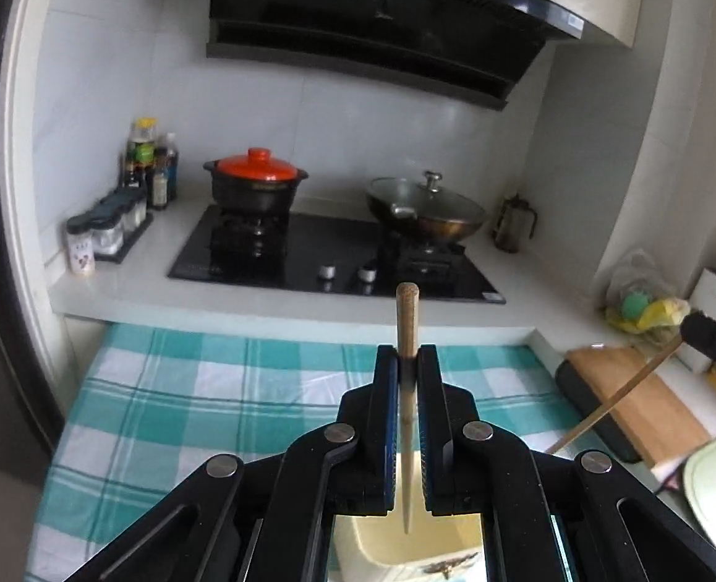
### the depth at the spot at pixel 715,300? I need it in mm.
I'd estimate 634 millimeters.

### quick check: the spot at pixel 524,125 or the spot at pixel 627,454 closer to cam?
The spot at pixel 627,454.

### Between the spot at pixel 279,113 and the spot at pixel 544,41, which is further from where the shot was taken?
The spot at pixel 279,113 is more distant.

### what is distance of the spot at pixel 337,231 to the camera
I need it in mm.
1053 millimeters from the camera.

